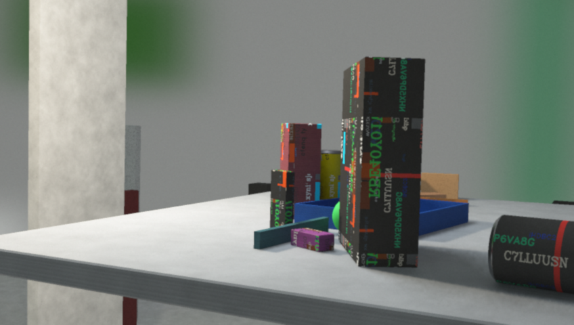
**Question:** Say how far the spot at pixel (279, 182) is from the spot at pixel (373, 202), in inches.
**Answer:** approximately 8.3 inches

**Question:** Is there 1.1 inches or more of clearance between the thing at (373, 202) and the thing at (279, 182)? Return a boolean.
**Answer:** true

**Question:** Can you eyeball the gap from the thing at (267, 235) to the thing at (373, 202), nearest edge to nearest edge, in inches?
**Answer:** approximately 1.8 inches

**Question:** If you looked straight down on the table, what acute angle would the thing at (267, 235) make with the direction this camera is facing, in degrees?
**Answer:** approximately 32°

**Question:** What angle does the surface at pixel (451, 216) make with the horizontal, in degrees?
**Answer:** approximately 90°

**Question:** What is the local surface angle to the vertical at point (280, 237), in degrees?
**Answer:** approximately 0°

